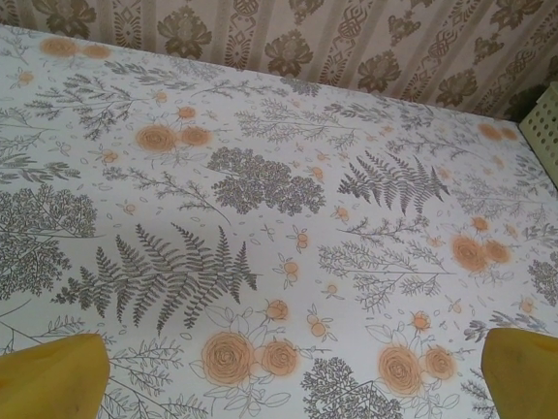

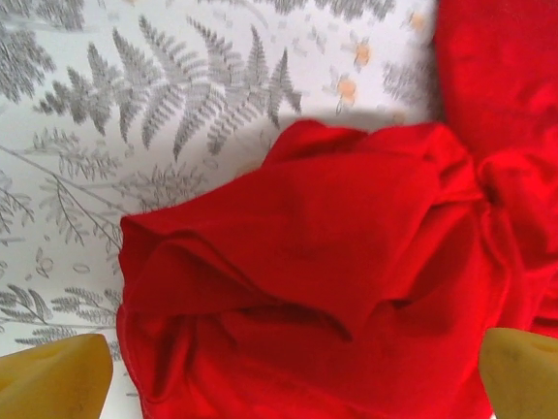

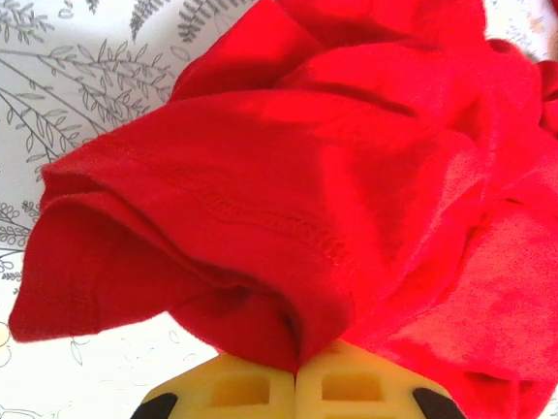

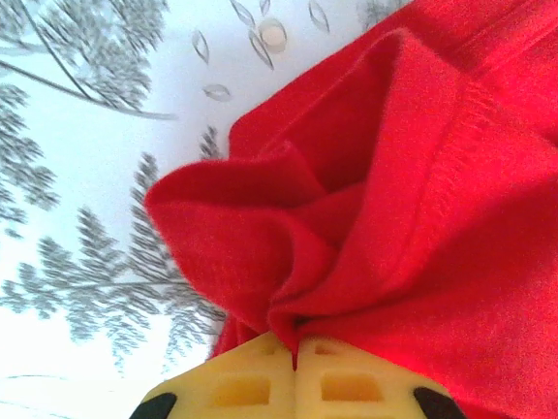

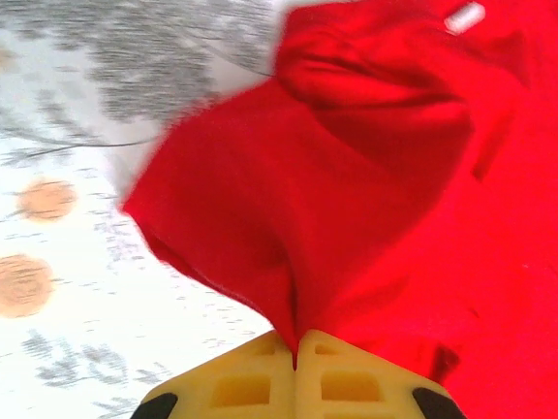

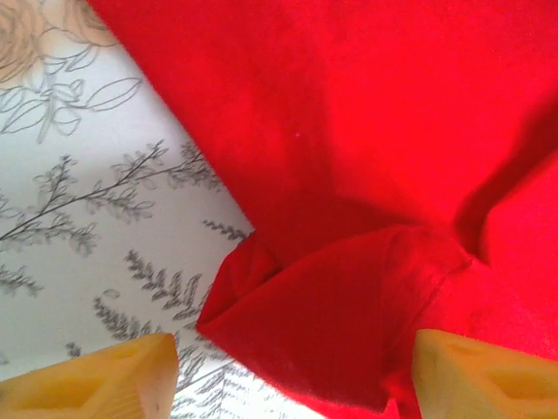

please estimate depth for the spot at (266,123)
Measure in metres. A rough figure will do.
Around 0.13 metres.
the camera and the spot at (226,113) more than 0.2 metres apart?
No
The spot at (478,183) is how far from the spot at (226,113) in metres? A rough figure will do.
That's roughly 0.10 metres.
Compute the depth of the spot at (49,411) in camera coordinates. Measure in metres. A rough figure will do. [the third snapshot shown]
About 0.15 metres from the camera.
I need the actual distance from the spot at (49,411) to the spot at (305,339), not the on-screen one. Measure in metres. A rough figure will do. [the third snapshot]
Straight line: 0.13 metres.
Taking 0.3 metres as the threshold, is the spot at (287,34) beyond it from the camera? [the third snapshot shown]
No
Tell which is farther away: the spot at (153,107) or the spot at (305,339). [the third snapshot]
Looks like the spot at (153,107).
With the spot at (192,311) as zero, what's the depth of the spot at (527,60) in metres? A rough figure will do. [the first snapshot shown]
Roughly 0.26 metres farther from the camera.
